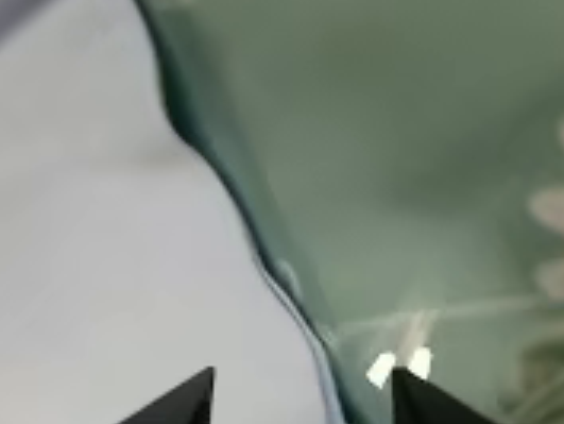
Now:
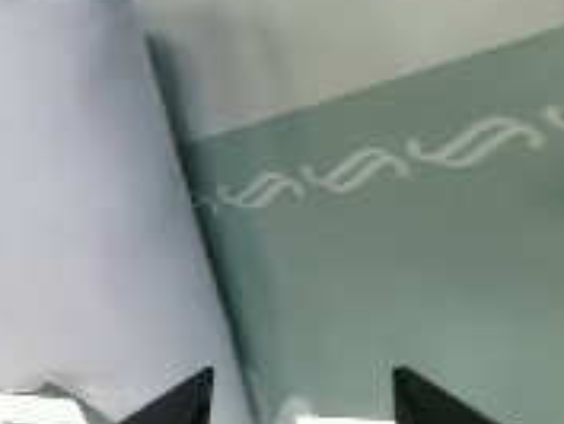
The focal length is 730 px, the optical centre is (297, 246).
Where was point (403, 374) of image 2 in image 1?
on the gripper
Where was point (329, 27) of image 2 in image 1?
out of view
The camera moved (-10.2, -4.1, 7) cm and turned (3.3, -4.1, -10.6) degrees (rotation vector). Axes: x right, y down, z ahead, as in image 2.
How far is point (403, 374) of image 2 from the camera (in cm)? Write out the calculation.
In image 1: it moves with the camera, so can't triangulate
Estimated depth ≈ 18.9 cm
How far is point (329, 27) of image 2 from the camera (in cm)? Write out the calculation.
In image 1: out of view, so can't triangulate
Estimated depth ≈ 19.1 cm
